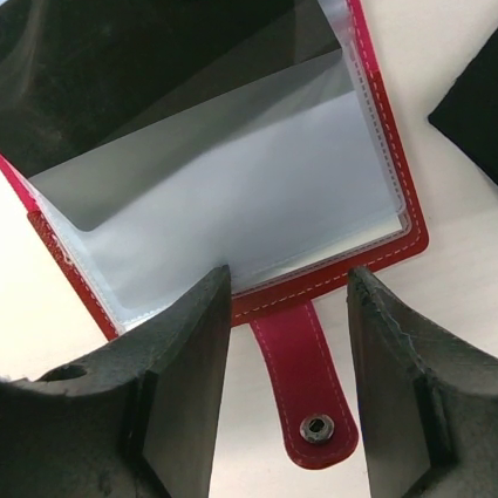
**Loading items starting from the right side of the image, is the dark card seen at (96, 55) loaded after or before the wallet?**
after

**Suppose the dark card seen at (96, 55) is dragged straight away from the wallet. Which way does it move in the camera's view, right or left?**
left

